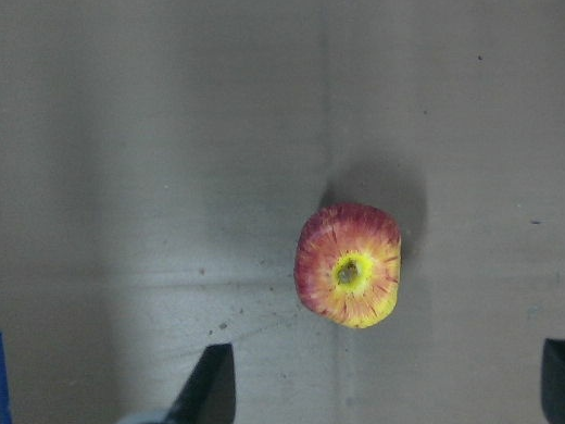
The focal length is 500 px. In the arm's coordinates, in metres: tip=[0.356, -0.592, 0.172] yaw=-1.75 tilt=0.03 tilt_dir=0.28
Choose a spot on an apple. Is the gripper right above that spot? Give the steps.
Apple: at (349, 245)
Going straight down, the gripper lands at: (374, 267)
Gap right in the image ≈ -0.013 m
Gap up in the image ≈ 0.012 m
Image right, in the arm's axes = (cos(yaw), sin(yaw)) = (cos(-1.75), sin(-1.75)) = (-0.178, -0.984)
Image up, in the arm's axes = (-sin(yaw), cos(yaw)) = (0.984, -0.178)
Move = gap right × image right + gap up × image up = -0.013 × (-0.178, -0.984) + 0.012 × (0.984, -0.178) = (0.014, 0.011) m
Target = tip + move = (0.356, -0.592) + (0.014, 0.011) = (0.370, -0.581) m
Length of the move = √(0.014² + 0.011²) = 0.018 m
Lined up (within 0.02 m)? 0.018 < 0.02, so yes
